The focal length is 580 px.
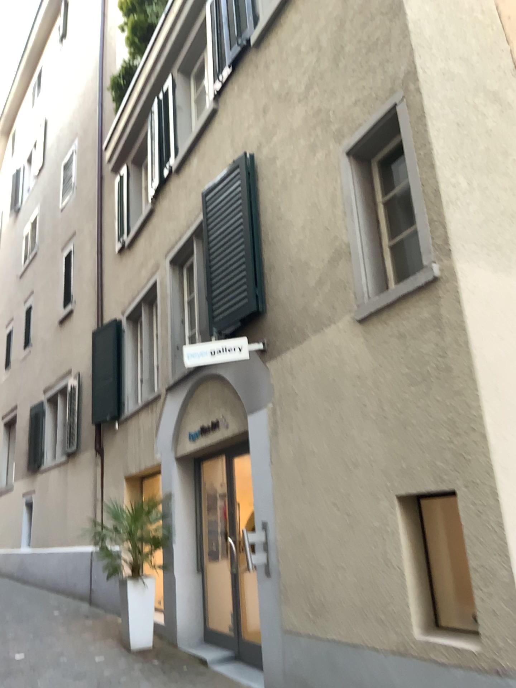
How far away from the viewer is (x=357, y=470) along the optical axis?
365 centimetres

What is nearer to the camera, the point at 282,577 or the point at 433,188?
the point at 433,188

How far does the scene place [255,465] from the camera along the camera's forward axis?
4.82m

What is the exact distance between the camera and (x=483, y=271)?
3.15 metres

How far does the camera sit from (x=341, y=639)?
3621 mm

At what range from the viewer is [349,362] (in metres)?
3.84

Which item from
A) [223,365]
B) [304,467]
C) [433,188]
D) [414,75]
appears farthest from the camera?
[223,365]

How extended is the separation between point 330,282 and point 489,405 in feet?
5.25

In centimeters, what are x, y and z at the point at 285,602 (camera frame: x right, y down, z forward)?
(19, 194, 431)

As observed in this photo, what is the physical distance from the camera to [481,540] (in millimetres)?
2758

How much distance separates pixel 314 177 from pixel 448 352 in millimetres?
1970

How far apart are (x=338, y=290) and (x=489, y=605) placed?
213cm

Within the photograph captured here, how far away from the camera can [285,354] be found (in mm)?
4590

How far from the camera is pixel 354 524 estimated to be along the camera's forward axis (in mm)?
3619

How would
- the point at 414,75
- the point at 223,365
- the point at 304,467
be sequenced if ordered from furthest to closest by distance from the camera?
the point at 223,365 → the point at 304,467 → the point at 414,75

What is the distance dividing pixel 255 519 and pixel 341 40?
3755 mm

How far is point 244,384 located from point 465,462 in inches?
92.3

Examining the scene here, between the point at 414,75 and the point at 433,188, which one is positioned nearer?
the point at 433,188

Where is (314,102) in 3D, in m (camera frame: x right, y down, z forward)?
(0.43, -1.86, 4.49)

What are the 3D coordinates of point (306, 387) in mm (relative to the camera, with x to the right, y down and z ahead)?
(349, 331, 4270)

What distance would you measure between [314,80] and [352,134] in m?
0.86

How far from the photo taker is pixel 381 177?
165 inches

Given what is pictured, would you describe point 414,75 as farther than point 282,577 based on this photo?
No
